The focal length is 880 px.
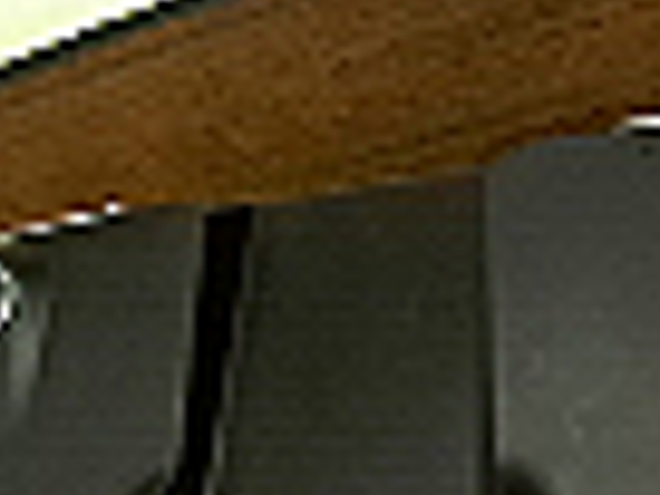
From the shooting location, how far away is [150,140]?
3.003ft

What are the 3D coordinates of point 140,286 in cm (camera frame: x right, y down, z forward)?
(-12.2, 2.5, 58.2)

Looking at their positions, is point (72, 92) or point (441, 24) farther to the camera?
point (72, 92)

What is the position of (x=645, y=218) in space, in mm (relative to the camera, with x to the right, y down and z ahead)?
(163, -15, 443)

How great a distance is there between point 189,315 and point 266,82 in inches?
14.58

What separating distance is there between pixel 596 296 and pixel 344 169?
40.2cm

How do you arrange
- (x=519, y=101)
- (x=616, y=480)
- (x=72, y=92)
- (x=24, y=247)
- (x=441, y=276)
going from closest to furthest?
(x=616, y=480) → (x=441, y=276) → (x=24, y=247) → (x=519, y=101) → (x=72, y=92)

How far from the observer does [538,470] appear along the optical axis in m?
0.422

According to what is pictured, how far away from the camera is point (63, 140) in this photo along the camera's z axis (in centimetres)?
97.6

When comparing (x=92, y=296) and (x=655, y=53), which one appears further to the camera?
(x=655, y=53)

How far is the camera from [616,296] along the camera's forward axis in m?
0.437

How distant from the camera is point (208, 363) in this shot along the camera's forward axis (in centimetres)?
55.3

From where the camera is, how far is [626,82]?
72.1 centimetres

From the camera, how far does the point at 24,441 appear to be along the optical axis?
0.582m

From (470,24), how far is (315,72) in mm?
155

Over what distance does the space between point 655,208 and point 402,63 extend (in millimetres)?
395

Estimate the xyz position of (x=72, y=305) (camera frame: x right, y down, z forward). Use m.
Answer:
(-0.171, 0.039, 0.603)

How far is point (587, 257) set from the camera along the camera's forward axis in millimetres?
450

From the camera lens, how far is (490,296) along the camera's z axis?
1.531ft

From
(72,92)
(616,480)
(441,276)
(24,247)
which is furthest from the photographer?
(72,92)

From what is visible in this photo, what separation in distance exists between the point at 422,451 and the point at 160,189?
51.2 centimetres

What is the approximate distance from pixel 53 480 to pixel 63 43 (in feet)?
1.886
